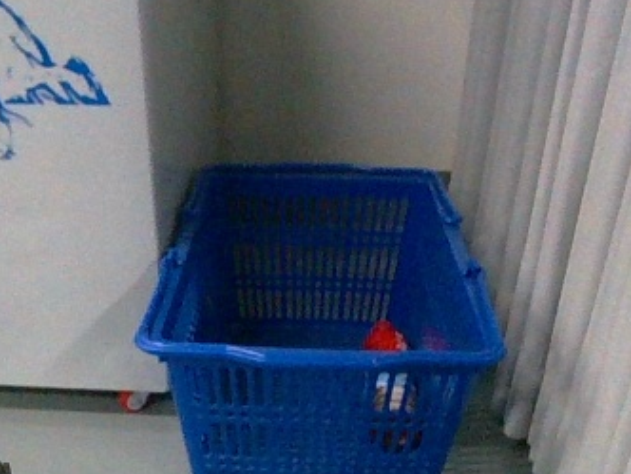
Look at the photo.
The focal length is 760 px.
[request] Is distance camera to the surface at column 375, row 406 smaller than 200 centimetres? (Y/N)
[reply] Y
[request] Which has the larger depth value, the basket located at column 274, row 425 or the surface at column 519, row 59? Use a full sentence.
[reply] Comparing the surface at column 519, row 59 and the basket located at column 274, row 425, the more distant object is the surface at column 519, row 59.
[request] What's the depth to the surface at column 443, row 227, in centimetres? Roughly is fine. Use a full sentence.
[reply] The camera is separated from the surface at column 443, row 227 by 88 centimetres.
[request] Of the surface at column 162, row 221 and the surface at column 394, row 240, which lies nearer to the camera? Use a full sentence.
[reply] In this photo, of the surface at column 162, row 221 and the surface at column 394, row 240, the one closer to the camera is the surface at column 162, row 221.
